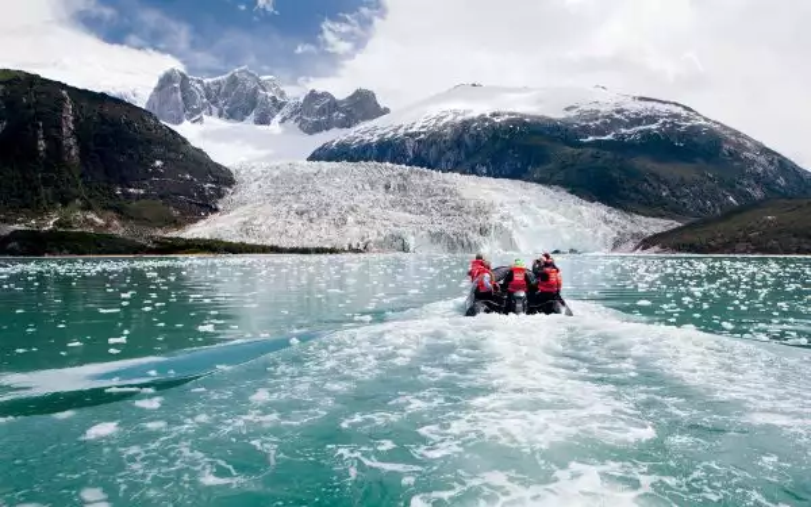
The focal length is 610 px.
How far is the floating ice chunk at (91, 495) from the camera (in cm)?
769.9
